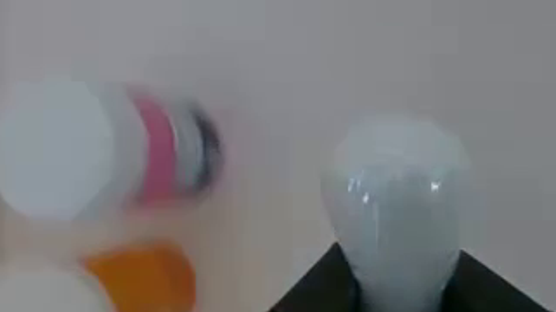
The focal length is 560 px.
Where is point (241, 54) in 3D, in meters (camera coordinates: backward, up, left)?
(-0.220, 0.039, 0.013)

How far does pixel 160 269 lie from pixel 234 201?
0.04m

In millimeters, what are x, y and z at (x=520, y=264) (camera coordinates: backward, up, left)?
(-190, -38, -86)

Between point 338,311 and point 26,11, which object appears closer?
point 338,311

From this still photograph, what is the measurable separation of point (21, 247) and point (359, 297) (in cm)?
19.7

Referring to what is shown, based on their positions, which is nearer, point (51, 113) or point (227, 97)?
point (51, 113)

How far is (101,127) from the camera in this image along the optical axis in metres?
0.15

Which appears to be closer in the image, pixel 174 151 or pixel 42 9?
pixel 174 151

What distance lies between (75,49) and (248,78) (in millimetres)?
76

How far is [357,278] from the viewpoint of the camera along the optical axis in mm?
87

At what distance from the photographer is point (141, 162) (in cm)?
15.7

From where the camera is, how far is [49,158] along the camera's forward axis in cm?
15.2

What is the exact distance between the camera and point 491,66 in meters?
0.20

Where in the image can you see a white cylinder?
(397, 222)

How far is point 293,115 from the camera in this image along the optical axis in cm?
21.3

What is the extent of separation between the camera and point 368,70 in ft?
0.68

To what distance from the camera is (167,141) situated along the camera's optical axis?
0.17m

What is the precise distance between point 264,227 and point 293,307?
13.7cm
